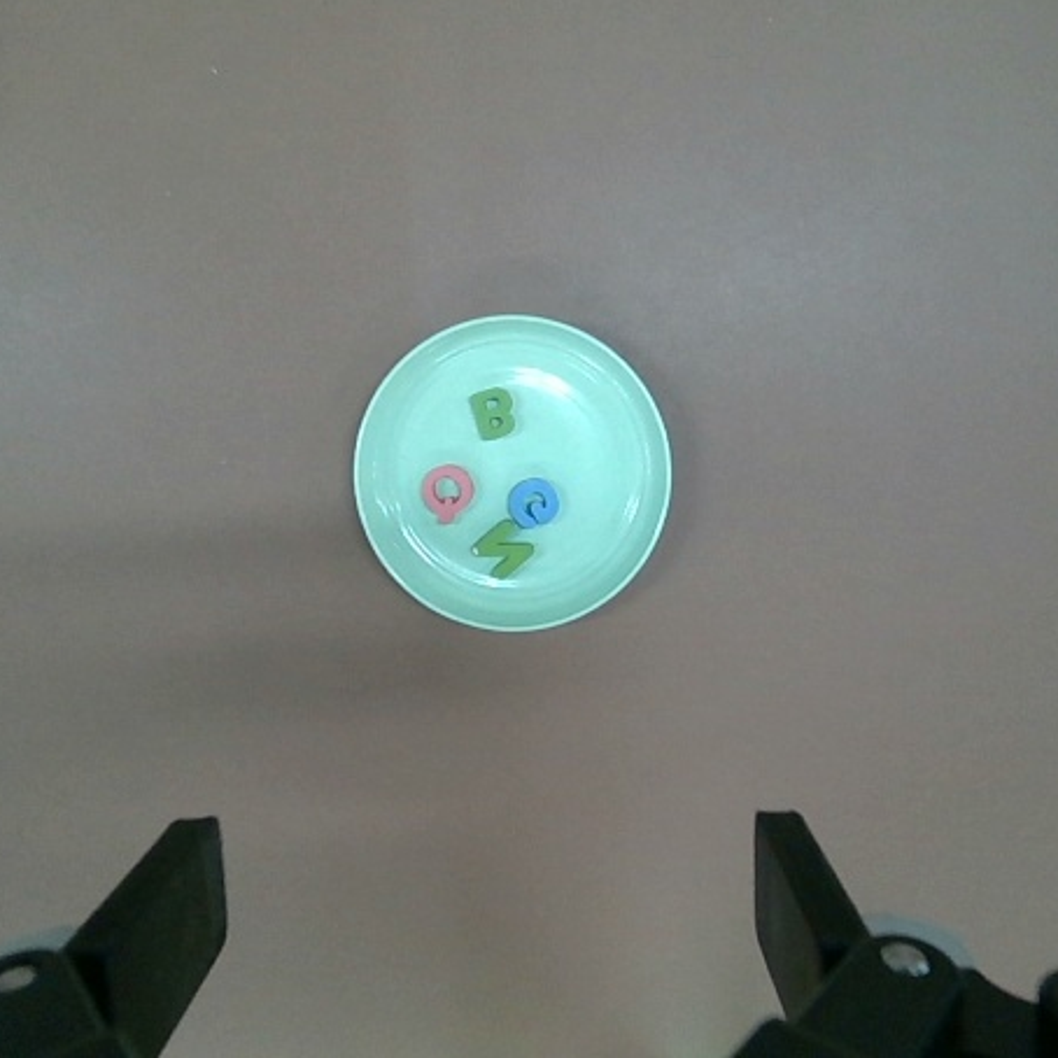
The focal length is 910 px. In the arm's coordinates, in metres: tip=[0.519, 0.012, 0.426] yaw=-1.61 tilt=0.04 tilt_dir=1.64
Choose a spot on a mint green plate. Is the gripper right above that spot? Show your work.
Mint green plate: at (513, 462)
Spot straight below the gripper: (553, 516)
Gap right in the picture ~ -0.024 m
Gap up in the picture ~ 0.035 m
Picture right, in the arm's axes = (cos(yaw), sin(yaw)) = (cos(-1.61), sin(-1.61)) = (-0.039, -0.999)
Picture up, in the arm's axes = (-sin(yaw), cos(yaw)) = (0.999, -0.039)
Move = gap right * picture right + gap up * picture up = -0.024 * (-0.039, -0.999) + 0.035 * (0.999, -0.039) = (0.036, 0.023) m
Target = tip + move = (0.519, 0.012) + (0.036, 0.023) = (0.555, 0.035) m
Distance to move = sqrt(0.036**2 + 0.023**2) = 0.043 m
Lined up (within 0.02 m)? 0.043 >= 0.02, so no
